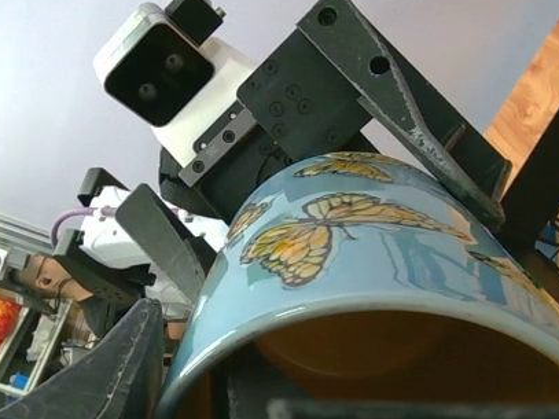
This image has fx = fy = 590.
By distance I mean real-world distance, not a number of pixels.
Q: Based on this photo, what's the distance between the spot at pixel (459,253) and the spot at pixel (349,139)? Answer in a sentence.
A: It's about 15.2 cm.
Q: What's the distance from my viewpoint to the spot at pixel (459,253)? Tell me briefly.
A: Somewhere near 11.0 cm.
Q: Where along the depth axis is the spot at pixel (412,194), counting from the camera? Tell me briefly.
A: Somewhere near 14.2 cm.
